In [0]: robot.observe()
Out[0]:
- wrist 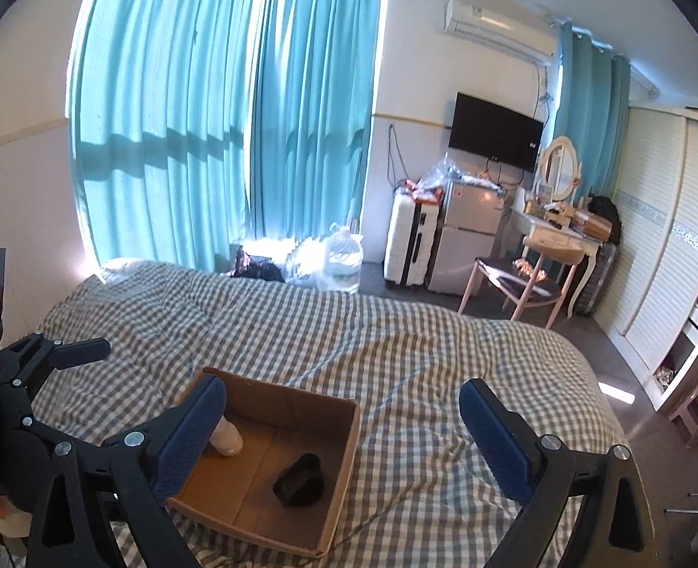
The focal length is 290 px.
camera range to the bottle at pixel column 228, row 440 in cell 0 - 32.5 centimetres
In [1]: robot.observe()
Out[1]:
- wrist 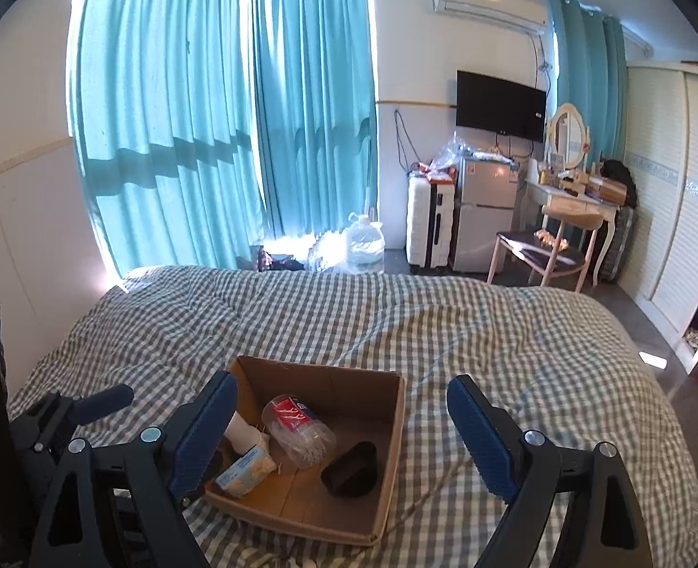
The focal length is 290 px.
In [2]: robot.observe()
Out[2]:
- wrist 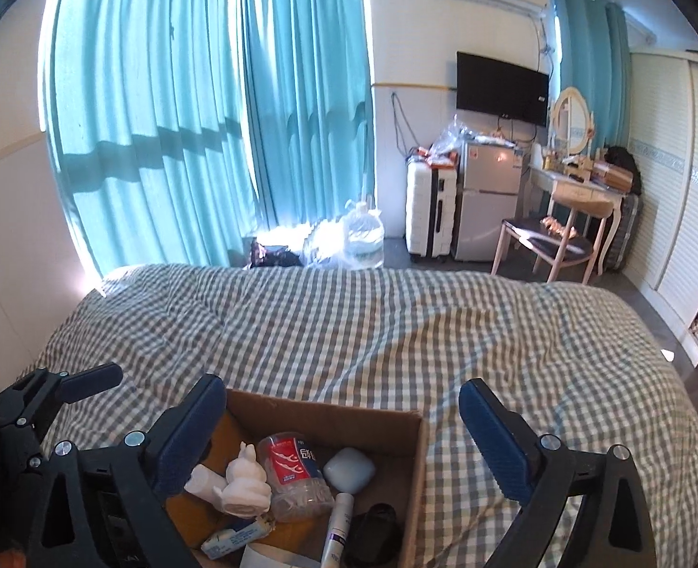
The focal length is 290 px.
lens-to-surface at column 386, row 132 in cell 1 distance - 193.1 centimetres
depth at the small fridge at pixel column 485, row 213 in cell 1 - 176.0 centimetres
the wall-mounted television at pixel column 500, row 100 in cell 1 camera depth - 159.1 centimetres
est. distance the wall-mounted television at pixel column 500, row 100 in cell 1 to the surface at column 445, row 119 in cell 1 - 45.8 centimetres
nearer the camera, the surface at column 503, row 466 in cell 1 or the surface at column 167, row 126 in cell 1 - the surface at column 503, row 466 in cell 1
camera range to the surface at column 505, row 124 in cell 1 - 168.7 centimetres
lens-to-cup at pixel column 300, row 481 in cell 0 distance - 28.6 centimetres
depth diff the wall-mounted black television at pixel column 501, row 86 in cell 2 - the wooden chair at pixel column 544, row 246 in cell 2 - 26.5 centimetres
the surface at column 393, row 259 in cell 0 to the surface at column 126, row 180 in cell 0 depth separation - 106.2 centimetres
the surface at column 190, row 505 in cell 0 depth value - 26.3 centimetres
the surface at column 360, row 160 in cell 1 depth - 214.3 centimetres
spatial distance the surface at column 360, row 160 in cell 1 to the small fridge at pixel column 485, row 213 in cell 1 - 101.9 centimetres
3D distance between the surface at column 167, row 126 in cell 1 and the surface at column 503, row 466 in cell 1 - 154.4 centimetres
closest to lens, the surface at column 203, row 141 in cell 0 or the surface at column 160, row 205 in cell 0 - the surface at column 160, row 205 in cell 0
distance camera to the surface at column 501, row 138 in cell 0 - 175.1 centimetres
